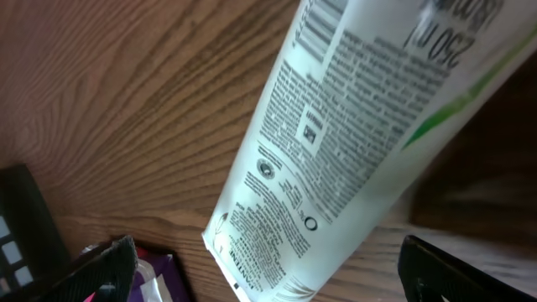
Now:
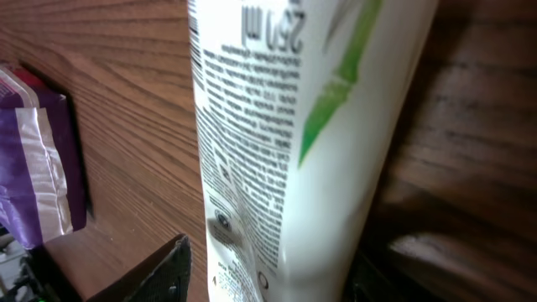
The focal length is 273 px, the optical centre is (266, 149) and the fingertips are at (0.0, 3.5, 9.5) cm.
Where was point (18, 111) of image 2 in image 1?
[143, 288]
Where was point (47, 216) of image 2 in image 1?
out of view
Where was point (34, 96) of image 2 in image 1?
[149, 267]
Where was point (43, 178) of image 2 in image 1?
out of view
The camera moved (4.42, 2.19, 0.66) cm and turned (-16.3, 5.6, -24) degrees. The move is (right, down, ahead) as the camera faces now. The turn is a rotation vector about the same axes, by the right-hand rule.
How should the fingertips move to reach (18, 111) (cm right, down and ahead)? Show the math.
Same point in image 1: (143, 288)
Lens distortion: small
Corrected for the turn = (143, 288) rotated by (16.3, -5.6, 24) degrees = (90, 143)
Parallax in x = 90 - 18 = 72 px
Pixels from centre = 90 - 266 = -176 px
Depth = (focal length * move right - pixels from centre * move ahead) / parallax = (273 * 4.42 - (-176) * 0.66) / 72 = (1206.66 - (-116.16)) / 72 = 1322.82 / 72 = 18.4 cm
Right of the camera ~ -16.9 cm
Down from the camera ~ -2.6 cm
From the fingertips = (right, down, depth) - fingertips = (-16.9, -2.6, 18.4) - (0.0, 3.5, 9.5) = (-16.9, -6.1, 8.9) cm
Is that point where the fingertips would close? no
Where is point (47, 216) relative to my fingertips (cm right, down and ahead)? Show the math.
Same point in image 1: out of view, so can't triangulate
Depth by eye ~ 22.2 cm
Right of the camera ~ -18.0 cm
Down from the camera ~ 5.5 cm
From the fingertips = (right, down, depth) - fingertips = (-18.0, 5.5, 22.2) - (0.0, 3.5, 9.5) = (-18.0, 2.0, 12.7) cm
Is that point where the fingertips would close? no
